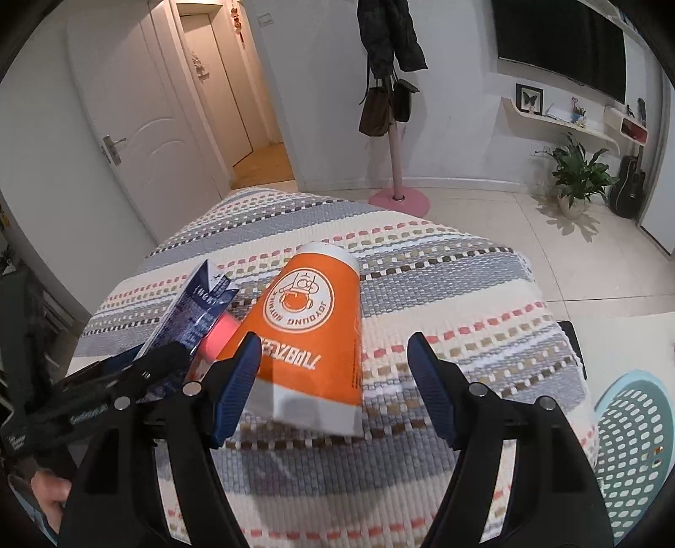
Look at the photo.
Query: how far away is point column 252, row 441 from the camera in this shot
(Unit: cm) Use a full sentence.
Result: Point column 252, row 441 appears at a camera distance of 14.7 centimetres.
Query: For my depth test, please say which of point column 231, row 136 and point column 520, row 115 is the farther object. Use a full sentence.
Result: Given point column 231, row 136 and point column 520, row 115, the farther one from the lens is point column 231, row 136.
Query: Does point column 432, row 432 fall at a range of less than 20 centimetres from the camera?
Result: yes
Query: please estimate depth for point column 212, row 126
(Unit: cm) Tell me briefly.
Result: The depth of point column 212, row 126 is 190.3 centimetres.
